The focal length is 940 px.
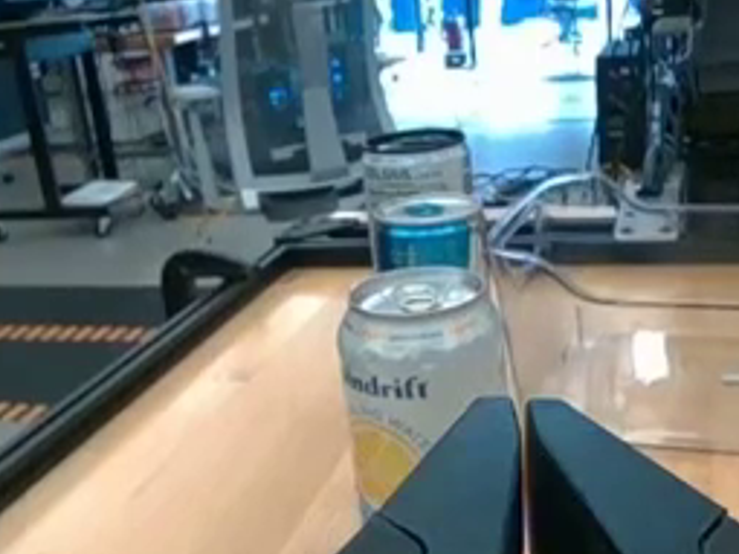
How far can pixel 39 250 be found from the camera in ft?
11.383

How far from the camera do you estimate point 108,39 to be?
3.648 m

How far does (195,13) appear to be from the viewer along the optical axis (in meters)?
3.592

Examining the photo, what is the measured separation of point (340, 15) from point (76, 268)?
51.24 inches

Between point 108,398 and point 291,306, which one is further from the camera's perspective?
point 291,306

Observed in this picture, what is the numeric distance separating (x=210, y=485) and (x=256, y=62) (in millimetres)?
2041

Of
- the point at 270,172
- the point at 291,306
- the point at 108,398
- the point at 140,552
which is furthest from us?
the point at 270,172

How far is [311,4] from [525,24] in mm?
1585

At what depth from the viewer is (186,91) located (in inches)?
133.19

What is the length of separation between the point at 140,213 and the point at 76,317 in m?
0.990

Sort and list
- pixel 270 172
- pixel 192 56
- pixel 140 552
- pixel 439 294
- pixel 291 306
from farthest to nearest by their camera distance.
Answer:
pixel 192 56 → pixel 270 172 → pixel 291 306 → pixel 140 552 → pixel 439 294

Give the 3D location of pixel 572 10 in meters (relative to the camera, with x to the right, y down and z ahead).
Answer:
(0.805, -1.056, 3.654)

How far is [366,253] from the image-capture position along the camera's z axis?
31.86 inches

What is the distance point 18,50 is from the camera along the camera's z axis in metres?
3.460

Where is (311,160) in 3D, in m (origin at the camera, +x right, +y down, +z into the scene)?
(-0.144, -0.299, 2.438)

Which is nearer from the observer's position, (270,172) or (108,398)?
(108,398)

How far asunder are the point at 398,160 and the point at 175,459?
8.02 inches

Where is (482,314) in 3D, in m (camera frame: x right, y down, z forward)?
(0.043, 0.014, 0.353)

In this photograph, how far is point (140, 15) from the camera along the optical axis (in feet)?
11.563

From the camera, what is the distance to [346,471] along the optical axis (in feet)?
1.584

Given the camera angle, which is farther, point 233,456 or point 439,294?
point 233,456

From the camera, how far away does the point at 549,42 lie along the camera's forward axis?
3802 millimetres

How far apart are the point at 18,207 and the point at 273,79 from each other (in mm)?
1900
